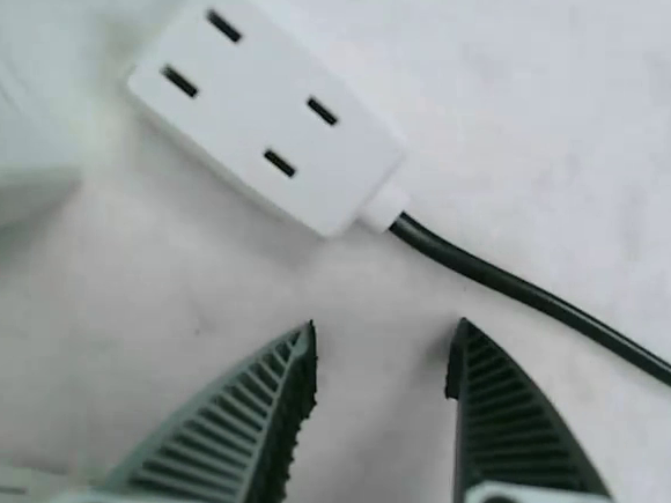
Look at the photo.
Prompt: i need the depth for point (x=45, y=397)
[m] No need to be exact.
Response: 0.12

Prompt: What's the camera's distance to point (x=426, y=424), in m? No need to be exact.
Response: 0.13

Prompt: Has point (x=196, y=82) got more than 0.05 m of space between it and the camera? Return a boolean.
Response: True

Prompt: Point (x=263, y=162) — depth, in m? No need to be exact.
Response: 0.10

